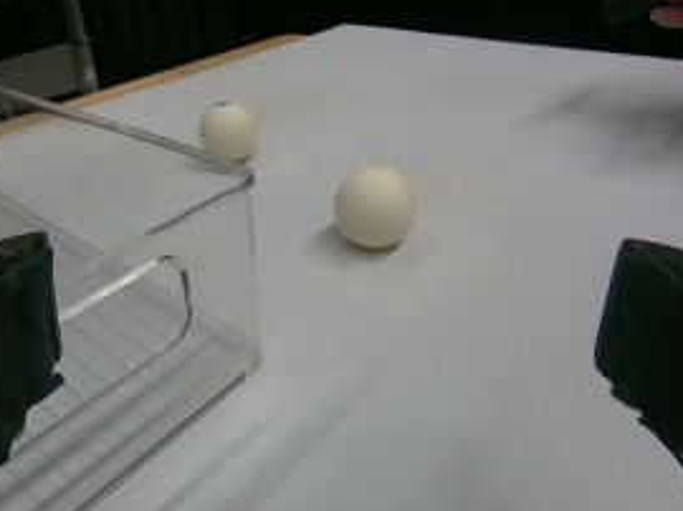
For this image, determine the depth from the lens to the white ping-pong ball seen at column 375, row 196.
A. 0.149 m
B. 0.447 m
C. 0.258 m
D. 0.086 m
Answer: C
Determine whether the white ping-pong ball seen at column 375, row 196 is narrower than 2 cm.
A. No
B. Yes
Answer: A
